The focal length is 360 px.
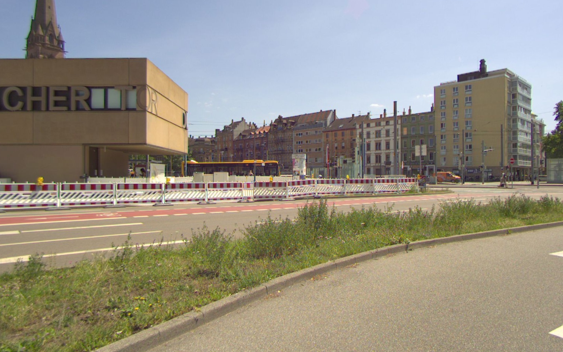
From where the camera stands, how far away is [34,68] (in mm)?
20203

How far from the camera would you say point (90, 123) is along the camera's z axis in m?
20.3

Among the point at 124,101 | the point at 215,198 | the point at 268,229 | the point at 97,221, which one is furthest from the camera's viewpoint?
the point at 124,101

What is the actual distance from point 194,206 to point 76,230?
6258mm

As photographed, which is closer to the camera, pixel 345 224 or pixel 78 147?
pixel 345 224

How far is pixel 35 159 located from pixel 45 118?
2290mm

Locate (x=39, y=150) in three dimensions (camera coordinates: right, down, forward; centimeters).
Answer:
(-1360, -140, 2025)

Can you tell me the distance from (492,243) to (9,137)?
23.6 meters

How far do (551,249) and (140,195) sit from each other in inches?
740

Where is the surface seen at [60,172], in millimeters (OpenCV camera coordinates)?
(-12377, -181, 20222)

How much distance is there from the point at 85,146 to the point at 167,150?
6595mm

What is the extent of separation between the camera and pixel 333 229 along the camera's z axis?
8.02 meters

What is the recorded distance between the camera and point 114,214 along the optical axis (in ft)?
40.2

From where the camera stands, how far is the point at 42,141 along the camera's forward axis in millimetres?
20268

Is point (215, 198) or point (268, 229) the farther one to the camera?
point (215, 198)

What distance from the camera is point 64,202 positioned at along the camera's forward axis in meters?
15.0

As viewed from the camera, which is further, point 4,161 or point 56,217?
point 4,161

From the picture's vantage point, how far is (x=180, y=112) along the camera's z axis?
1110 inches

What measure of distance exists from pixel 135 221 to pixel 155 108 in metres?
13.1

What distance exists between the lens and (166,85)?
2441 cm

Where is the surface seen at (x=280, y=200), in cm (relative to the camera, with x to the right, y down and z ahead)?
(-7, 121, 1856)

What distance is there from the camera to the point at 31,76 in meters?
20.2

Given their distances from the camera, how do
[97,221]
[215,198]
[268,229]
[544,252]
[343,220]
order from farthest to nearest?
[215,198] > [97,221] > [343,220] > [544,252] > [268,229]
